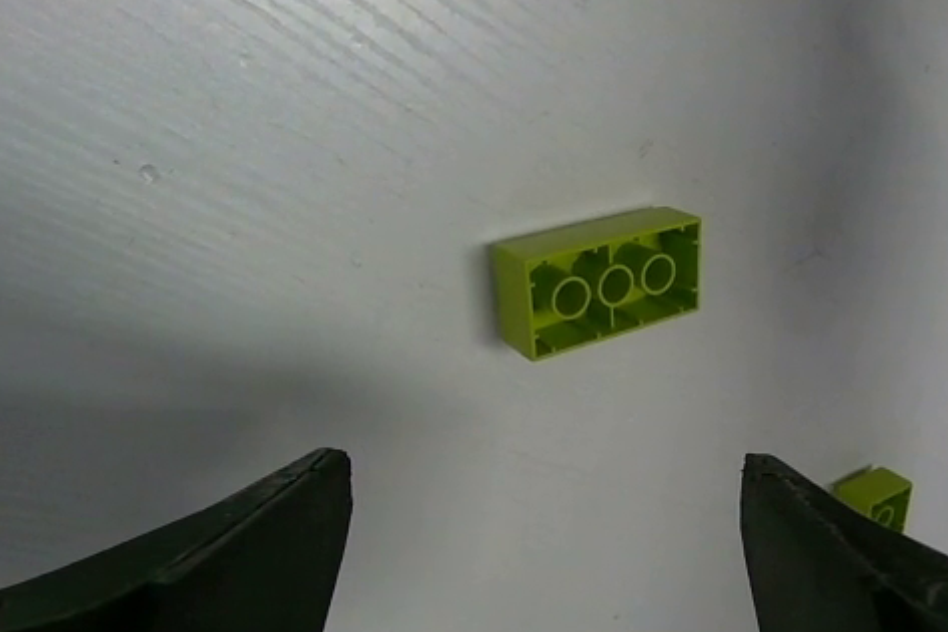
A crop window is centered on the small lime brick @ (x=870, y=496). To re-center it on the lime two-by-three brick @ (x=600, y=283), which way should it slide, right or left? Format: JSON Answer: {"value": "left"}
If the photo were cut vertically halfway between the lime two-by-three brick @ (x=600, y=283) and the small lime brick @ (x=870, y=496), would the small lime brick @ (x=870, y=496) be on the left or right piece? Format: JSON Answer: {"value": "right"}
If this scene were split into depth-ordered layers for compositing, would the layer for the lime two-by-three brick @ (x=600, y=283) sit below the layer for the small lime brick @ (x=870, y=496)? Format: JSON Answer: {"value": "no"}
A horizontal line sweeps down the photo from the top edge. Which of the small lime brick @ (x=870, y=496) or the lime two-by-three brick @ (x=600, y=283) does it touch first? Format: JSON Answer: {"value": "the lime two-by-three brick"}
